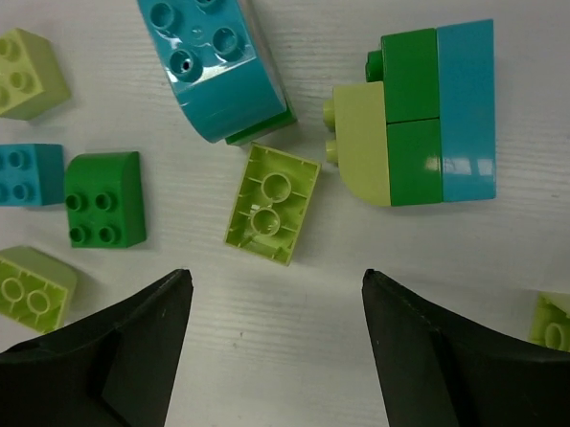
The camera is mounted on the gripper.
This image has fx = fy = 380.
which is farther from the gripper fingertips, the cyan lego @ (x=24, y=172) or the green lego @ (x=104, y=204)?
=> cyan lego
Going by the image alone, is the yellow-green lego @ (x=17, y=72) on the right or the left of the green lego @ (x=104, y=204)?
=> left
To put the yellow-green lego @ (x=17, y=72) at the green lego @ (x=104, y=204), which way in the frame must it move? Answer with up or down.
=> down
